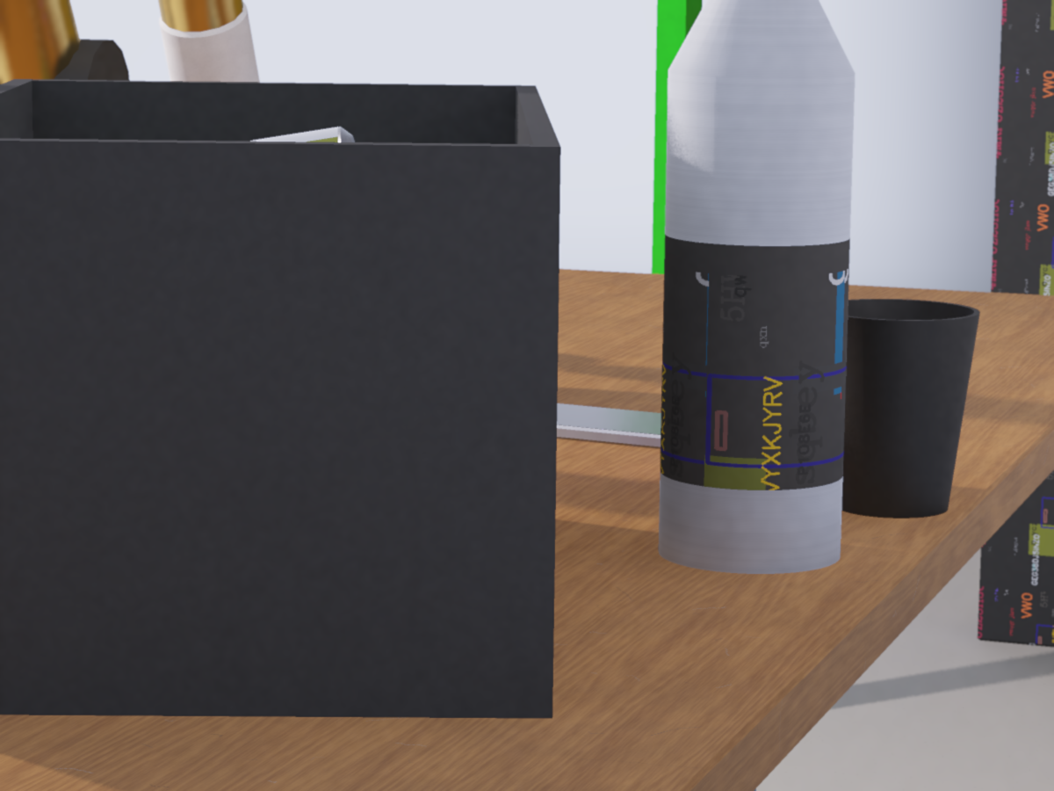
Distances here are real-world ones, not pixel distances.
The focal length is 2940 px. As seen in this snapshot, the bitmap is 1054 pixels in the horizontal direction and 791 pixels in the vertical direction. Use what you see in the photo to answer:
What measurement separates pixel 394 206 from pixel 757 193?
0.299m

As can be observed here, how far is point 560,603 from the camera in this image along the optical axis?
1318 millimetres

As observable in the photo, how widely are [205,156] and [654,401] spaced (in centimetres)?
80.0

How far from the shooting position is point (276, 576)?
3.673 feet

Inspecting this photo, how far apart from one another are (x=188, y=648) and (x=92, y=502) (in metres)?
0.067

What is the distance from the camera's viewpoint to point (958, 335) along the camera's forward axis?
58.87 inches

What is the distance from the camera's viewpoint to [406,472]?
1.114m

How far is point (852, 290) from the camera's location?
241.6 centimetres

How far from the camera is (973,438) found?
174.6cm

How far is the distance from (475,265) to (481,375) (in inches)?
1.64

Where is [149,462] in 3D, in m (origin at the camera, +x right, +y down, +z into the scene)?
(-0.143, 0.025, 1.111)

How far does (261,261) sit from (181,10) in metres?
0.869

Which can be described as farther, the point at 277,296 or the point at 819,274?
the point at 819,274

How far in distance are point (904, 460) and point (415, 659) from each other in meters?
0.450

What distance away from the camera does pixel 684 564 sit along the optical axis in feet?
4.580

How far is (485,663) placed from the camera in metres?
1.127

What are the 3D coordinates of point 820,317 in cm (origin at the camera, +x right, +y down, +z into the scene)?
(13.7, -3.6, 137.2)

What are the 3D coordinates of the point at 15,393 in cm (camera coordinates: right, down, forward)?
(-19.3, -0.1, 110.6)

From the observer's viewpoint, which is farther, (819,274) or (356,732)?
(819,274)

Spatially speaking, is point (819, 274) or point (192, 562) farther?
point (819, 274)

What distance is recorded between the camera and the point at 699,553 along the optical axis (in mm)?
1389
